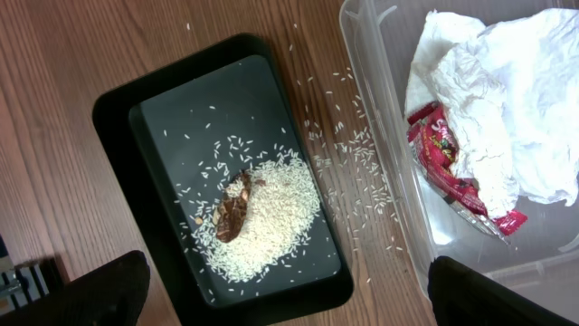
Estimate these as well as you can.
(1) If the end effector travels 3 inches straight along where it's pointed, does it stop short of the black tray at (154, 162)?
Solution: yes
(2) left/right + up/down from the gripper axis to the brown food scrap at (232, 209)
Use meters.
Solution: 0.06 meters to the left, 0.10 meters down
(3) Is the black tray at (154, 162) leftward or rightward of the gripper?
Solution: left
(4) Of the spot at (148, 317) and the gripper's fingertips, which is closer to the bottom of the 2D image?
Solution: the spot at (148, 317)
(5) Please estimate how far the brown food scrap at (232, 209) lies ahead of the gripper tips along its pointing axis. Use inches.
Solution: about 7 inches
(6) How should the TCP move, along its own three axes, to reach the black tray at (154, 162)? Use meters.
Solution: 0.15 meters to the left, 0.07 meters down, 0.22 meters forward
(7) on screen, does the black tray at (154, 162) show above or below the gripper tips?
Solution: above
